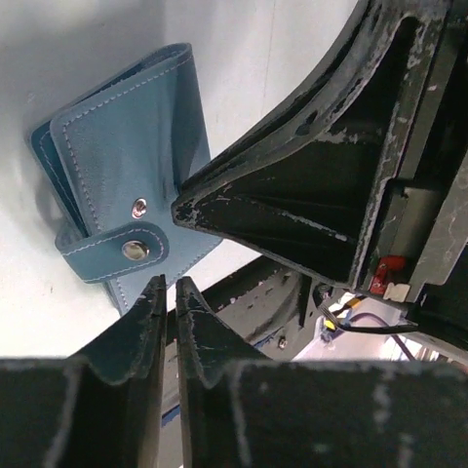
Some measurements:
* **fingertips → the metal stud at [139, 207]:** 1.5 inches
